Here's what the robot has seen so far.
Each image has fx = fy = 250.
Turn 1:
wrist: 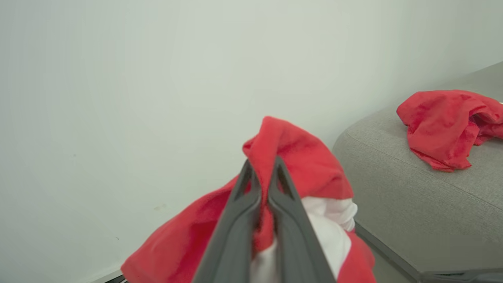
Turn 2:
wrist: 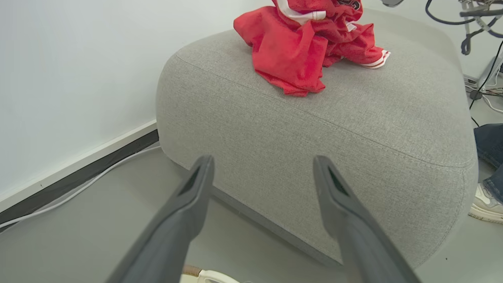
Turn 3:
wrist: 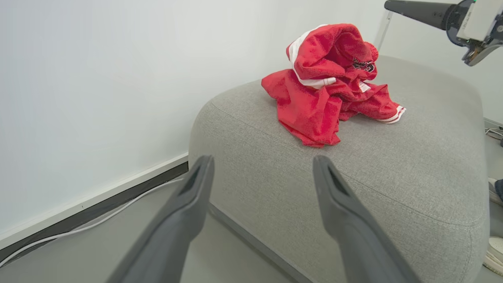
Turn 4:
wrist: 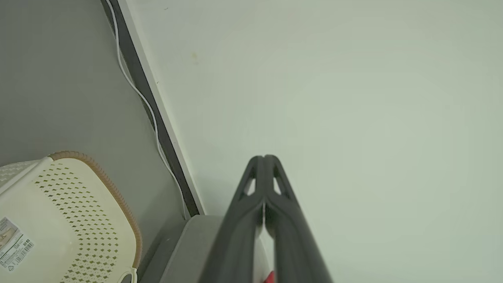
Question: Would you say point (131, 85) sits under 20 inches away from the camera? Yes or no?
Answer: No.

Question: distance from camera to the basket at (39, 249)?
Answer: 16.1 inches.

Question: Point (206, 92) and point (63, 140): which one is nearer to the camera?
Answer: Point (63, 140).

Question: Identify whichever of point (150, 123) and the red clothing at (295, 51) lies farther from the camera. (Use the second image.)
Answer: Point (150, 123).

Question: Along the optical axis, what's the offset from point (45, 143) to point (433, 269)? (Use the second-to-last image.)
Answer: -5.4 inches.

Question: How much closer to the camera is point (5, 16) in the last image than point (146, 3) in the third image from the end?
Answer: 5.1 inches.

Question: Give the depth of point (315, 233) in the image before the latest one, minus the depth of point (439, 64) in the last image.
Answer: -5.3 inches.

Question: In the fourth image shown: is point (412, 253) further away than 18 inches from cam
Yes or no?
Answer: Yes.

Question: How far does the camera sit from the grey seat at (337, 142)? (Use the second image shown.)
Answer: 12.2 inches.

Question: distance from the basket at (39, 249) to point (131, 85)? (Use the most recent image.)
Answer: 16.0 inches.

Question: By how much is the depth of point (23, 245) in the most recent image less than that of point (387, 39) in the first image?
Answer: 14.0 inches.

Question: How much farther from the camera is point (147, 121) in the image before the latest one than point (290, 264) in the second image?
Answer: 4.7 inches.

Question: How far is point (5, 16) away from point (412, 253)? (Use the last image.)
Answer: 48.5 inches.

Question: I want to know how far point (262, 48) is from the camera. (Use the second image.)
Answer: 14.4 inches.

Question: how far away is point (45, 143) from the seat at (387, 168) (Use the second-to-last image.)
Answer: 21.9 inches.

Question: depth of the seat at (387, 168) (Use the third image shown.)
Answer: 13.4 inches.

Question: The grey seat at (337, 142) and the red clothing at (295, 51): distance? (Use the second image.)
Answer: 5.0 inches.

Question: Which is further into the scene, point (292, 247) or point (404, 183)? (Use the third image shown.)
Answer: Point (292, 247).

